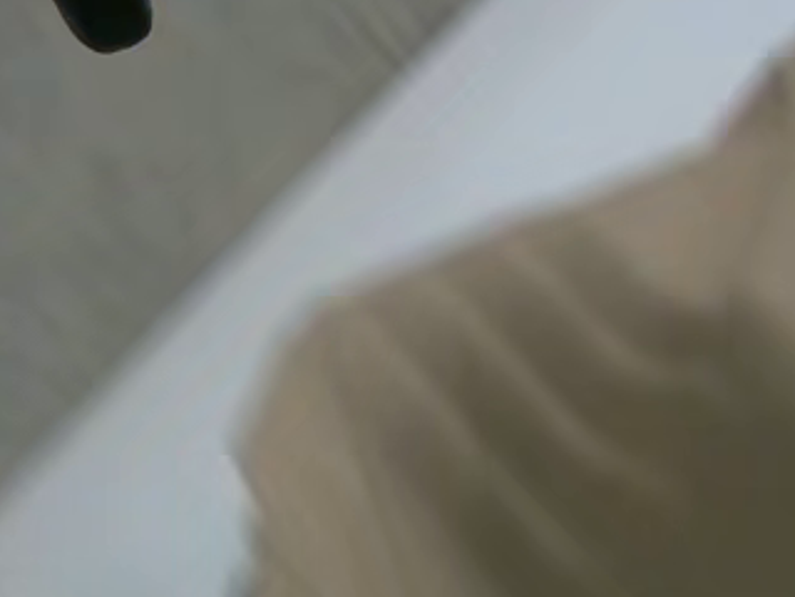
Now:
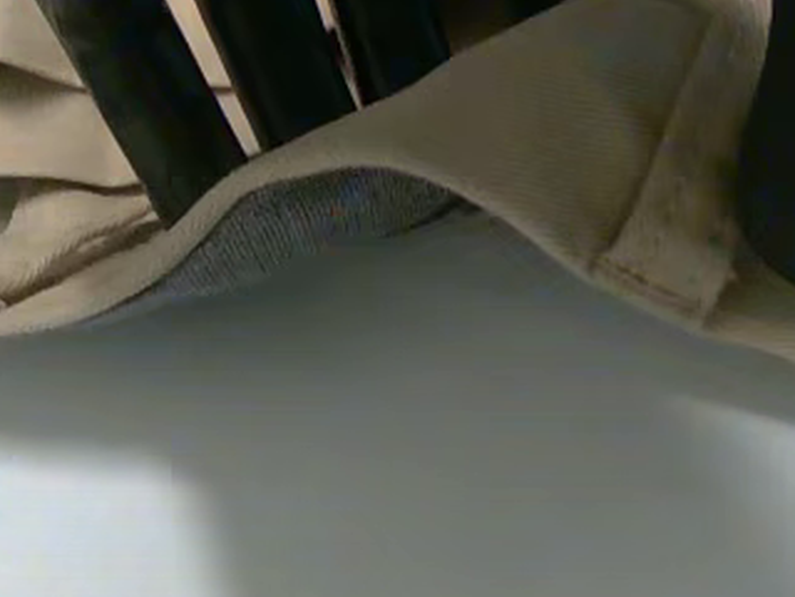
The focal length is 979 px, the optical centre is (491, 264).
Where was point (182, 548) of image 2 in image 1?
out of view
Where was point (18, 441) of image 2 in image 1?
out of view
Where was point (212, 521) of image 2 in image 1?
out of view
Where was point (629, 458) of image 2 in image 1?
out of view
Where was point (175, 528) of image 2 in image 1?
out of view
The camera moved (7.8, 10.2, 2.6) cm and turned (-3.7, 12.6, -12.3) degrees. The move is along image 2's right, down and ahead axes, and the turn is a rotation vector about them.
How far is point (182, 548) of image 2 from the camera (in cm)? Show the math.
Match in image 1: out of view, so can't triangulate
Depth ≈ 14.3 cm
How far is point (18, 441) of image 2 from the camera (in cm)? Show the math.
Match in image 1: out of view, so can't triangulate
Depth ≈ 16.6 cm
